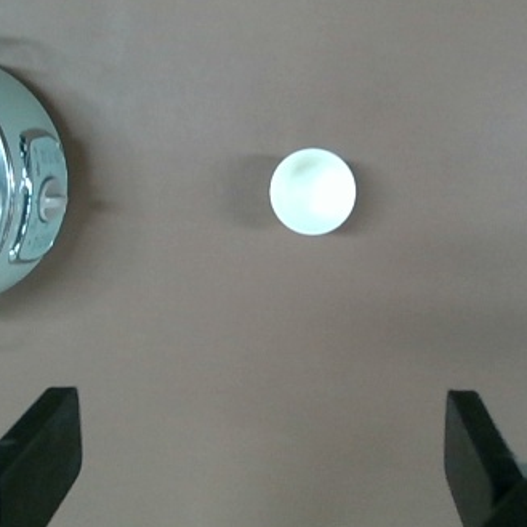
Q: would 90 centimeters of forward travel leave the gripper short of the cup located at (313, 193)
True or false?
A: false
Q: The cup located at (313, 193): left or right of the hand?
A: right
